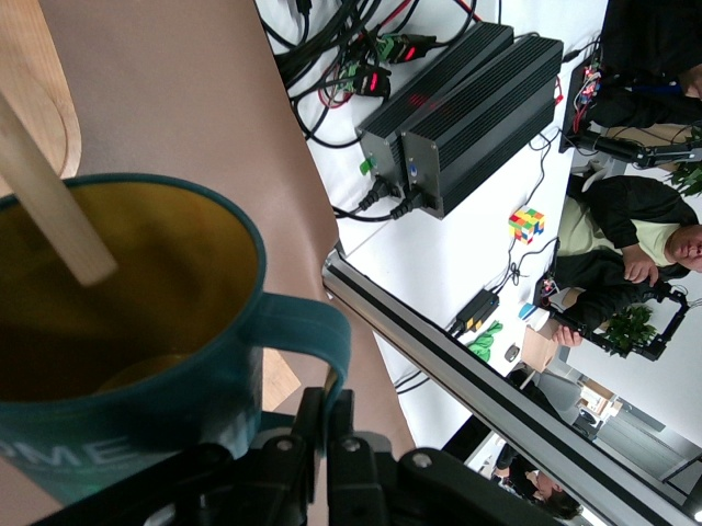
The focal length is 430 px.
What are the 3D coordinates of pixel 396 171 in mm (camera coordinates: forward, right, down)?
(536, 53, -121)

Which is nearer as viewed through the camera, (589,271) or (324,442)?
(324,442)

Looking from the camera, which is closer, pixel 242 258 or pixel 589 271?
pixel 242 258

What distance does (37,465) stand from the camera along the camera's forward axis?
101 millimetres

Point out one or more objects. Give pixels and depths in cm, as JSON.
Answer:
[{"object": "thin peg", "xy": [49, 192], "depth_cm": 12.4}]

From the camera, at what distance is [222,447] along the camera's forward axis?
116 millimetres

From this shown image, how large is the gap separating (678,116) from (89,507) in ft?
5.617

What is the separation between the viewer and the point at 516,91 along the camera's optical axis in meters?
0.507

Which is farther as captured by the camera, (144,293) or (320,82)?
(320,82)

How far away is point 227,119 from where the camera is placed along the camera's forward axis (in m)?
0.403

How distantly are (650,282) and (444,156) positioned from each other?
1352 millimetres

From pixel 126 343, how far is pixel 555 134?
95.9 cm

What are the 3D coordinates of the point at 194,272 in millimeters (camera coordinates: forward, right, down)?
(164, -62, 2)

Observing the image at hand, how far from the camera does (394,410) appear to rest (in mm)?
1028

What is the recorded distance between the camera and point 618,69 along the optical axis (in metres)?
1.305

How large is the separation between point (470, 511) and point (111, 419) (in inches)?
3.22

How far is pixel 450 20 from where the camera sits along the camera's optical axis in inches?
21.54

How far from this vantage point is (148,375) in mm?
179
